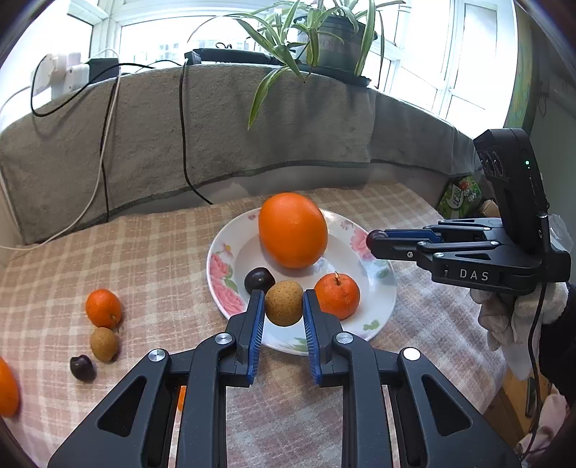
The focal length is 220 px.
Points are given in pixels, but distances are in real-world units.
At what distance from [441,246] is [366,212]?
0.722ft

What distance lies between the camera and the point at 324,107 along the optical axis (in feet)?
0.961

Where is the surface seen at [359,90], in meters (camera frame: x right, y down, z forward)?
(0.123, -0.244, 0.289)

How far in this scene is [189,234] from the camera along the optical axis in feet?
0.829

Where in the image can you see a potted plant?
[324,40]

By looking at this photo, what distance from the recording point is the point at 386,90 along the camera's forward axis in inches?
43.70

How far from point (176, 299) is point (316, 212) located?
0.509 ft

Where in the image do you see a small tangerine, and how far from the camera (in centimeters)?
[337,296], 17.0 centimeters

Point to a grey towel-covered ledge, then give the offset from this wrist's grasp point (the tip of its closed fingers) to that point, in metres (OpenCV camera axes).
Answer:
[252,137], offset (-0.045, -0.180, 0.158)

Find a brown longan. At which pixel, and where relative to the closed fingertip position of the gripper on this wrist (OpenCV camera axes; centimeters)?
(284, 303), offset (0.1, 0.0, -1.3)

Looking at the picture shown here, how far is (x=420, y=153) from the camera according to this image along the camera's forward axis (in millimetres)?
449

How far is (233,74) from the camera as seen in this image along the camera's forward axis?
0.216 metres

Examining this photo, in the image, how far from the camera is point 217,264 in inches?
7.38

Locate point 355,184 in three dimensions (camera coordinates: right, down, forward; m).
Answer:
(0.143, -0.109, 0.418)

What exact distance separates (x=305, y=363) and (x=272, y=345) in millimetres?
45

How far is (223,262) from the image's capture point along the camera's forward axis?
0.639ft

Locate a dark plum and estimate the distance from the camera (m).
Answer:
(259, 280), 0.187 m

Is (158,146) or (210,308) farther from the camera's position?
(158,146)

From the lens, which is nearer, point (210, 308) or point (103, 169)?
point (210, 308)

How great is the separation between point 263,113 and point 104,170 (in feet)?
0.766

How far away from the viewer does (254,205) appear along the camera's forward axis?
0.312m

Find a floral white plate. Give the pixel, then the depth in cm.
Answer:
(378, 302), 18.1 cm

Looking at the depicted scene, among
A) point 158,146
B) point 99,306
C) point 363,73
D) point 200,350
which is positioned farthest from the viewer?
point 363,73
